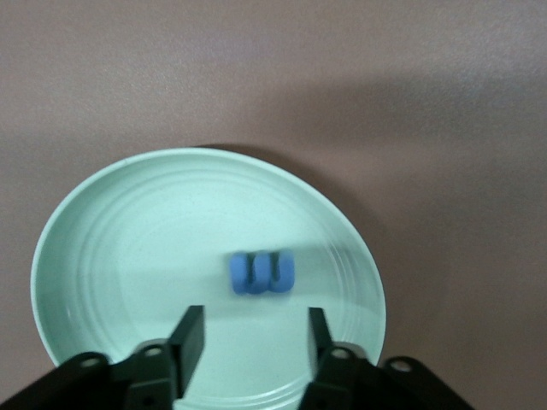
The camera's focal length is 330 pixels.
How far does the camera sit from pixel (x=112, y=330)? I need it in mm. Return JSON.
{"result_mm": 216}
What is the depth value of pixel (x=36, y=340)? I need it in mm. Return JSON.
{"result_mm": 230}
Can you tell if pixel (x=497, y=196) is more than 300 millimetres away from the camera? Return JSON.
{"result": false}
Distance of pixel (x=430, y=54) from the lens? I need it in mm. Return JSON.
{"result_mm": 163}
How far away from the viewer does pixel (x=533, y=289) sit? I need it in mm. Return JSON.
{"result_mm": 199}
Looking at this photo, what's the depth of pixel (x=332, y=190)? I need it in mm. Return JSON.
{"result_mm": 187}
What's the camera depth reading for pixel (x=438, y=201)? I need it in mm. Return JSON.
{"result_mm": 185}
